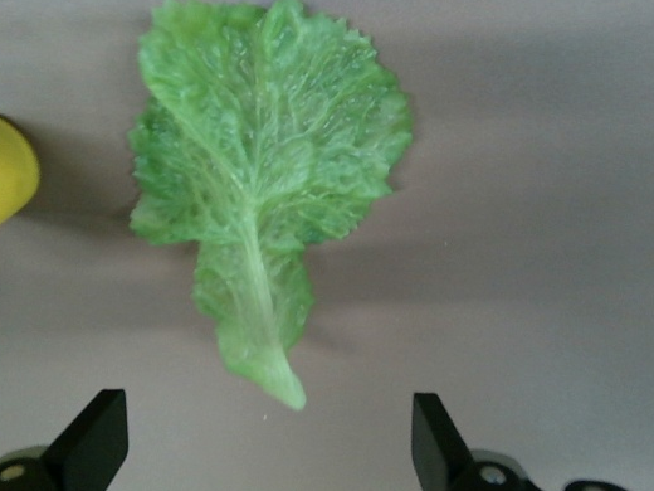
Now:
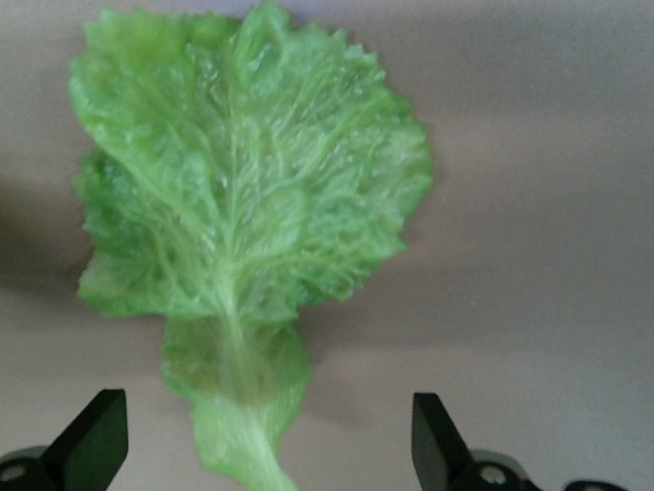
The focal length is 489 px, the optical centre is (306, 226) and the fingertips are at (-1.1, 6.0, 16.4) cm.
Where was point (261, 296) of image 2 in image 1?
[276, 230]
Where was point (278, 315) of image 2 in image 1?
[289, 244]
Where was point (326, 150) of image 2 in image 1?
[329, 112]
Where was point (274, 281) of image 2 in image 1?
[286, 220]
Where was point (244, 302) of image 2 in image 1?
[263, 233]
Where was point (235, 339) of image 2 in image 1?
[256, 261]
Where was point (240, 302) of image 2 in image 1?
[260, 233]
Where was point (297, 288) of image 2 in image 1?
[304, 228]
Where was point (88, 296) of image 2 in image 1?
[138, 228]
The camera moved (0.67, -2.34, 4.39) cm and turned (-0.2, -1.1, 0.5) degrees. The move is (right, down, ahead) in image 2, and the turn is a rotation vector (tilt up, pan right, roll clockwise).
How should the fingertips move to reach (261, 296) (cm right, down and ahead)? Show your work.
In image 1: (276, 230)
Lens distortion: small
Corrected for the turn = (276, 230) rotated by (0.2, 1.1, -0.5) degrees = (285, 229)
Shift in y = 229 - 296 = -67 px
Pixels from centre = 229 - 226 = 3 px
Depth = (focal length × move down - pixels from centre × move ahead) / shift = (489 × (-2.34) - 3 × 4.39) / (-67) = (-1144.26 - 13.17) / (-67) = -1157.43 / (-67) = 17.3 cm
Right of the camera = (x - centre x) × depth / focal length = (261 - 306) × 17.3 / 489 = -1.6 cm
Down from the camera = (y - centre y) × depth / focal length = (296 - 226) × 17.3 / 489 = 2.5 cm
Offset = (right, down, depth) - fingertips = (-1.6, 2.5, 17.3) - (-1.1, 6.0, 16.4) = (-0.5, -3.5, 0.9) cm
Between the fingers? no
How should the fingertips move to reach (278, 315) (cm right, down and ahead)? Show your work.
In image 1: (289, 244)
Lens distortion: small
Corrected for the turn = (289, 244) rotated by (0.2, 1.1, -0.5) degrees = (299, 242)
Shift in y = 242 - 315 = -73 px
Pixels from centre = 242 - 226 = 16 px
Depth = (focal length × move down - pixels from centre × move ahead) / shift = (489 × (-2.34) - 16 × 4.39) / (-73) = (-1144.26 - 70.24) / (-73) = -1214.5 / (-73) = 16.6 cm
Right of the camera = (x - centre x) × depth / focal length = (278 - 306) × 16.6 / 489 = -1.0 cm
Down from the camera = (y - centre y) × depth / focal length = (315 - 226) × 16.6 / 489 = 3.0 cm
Offset = (right, down, depth) - fingertips = (-1.0, 3.0, 16.6) - (-1.1, 6.0, 16.4) = (0.1, -3.0, 0.2) cm
Between the fingers? no
